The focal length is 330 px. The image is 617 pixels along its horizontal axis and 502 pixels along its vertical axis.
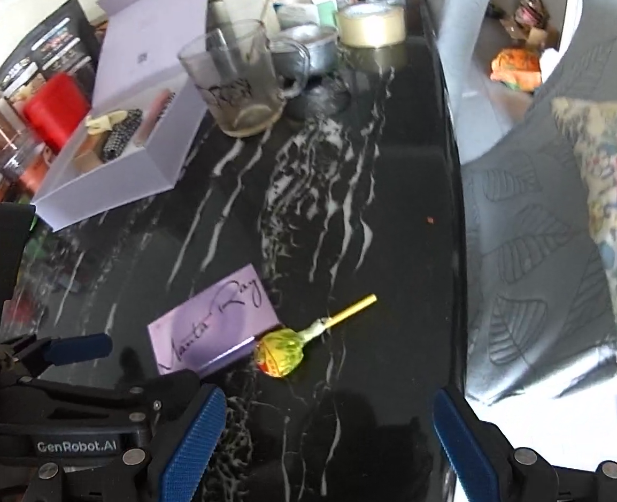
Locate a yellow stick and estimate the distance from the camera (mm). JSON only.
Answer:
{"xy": [283, 351], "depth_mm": 171}

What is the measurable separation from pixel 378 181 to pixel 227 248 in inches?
5.11

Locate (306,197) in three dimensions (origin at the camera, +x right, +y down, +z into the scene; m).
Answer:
(-0.002, -0.043, 0.263)

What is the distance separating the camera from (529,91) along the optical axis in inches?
55.60

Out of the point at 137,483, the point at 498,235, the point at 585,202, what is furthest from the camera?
the point at 498,235

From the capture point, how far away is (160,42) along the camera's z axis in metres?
0.405

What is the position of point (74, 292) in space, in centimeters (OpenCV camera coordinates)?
(-24.6, 3.3, 28.0)

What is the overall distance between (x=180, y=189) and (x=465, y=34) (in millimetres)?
539

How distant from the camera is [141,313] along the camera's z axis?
24.1cm

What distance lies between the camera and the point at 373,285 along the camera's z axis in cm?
20.7

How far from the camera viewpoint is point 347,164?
10.79 inches

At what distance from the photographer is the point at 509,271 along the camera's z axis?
33.4 cm

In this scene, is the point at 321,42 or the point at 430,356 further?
the point at 321,42

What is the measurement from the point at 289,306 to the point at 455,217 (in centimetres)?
13.5

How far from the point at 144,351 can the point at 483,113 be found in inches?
68.13

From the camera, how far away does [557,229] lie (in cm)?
27.3

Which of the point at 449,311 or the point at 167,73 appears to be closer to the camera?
the point at 449,311

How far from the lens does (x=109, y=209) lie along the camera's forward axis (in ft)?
1.104
